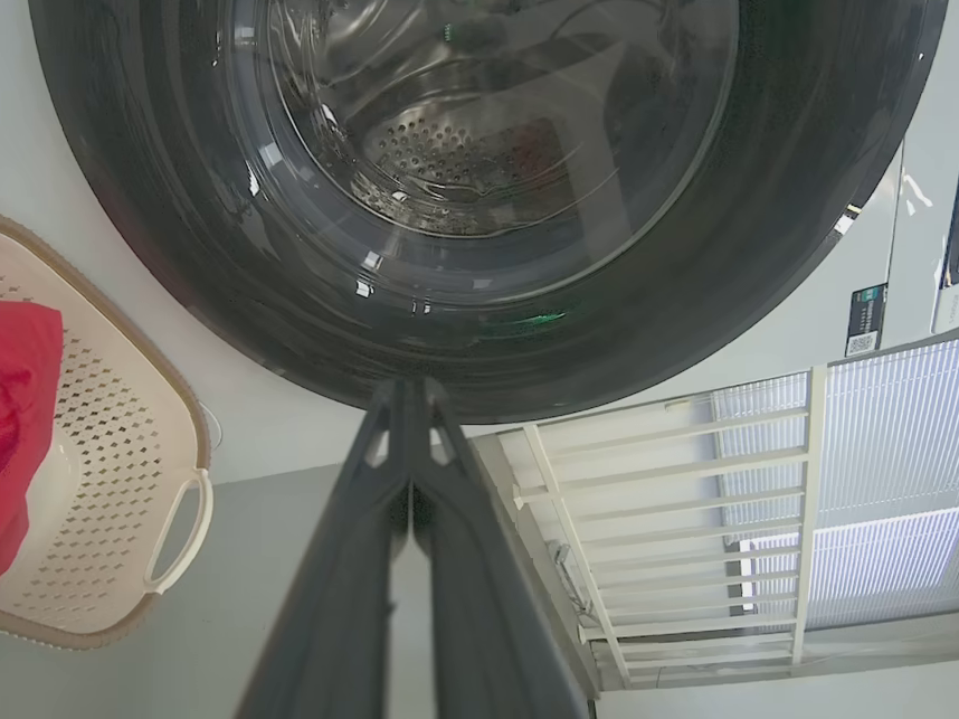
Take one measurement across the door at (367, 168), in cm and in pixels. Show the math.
Physical span: about 49.2 cm
Opposite edges: (82, 168), (884, 168)
Span in pixels = 884 - 82 = 802 px
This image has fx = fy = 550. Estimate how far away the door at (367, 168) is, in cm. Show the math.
Depth = focal length * physical span / span in pixels = 550 * 49.2 / 802 = 33.7 cm
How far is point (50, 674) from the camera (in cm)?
46.9
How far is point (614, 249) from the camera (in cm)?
38.2
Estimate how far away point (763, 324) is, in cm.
42.8
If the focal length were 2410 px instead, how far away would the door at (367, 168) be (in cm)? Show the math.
Depth = focal length * physical span / span in pixels = 2410 * 49.2 / 802 = 147.8 cm
